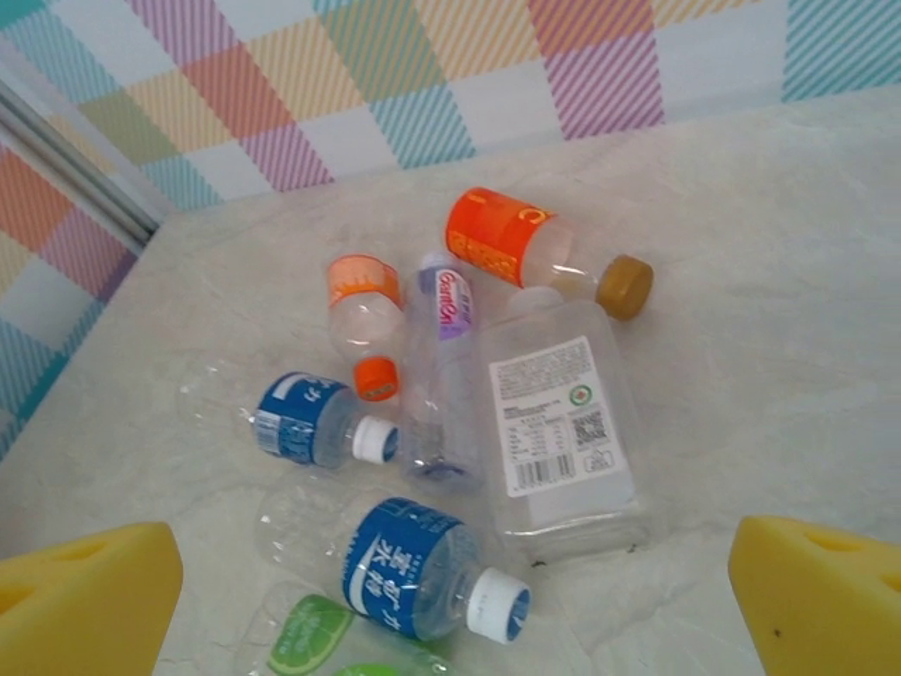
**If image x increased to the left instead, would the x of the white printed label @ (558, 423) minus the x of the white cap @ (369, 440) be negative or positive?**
negative

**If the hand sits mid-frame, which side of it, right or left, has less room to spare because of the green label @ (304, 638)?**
left

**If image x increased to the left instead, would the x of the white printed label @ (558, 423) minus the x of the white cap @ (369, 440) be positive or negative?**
negative

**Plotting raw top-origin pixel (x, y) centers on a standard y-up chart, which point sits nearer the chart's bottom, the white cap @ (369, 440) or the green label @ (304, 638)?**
the white cap

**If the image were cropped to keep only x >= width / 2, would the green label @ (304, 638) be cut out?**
yes

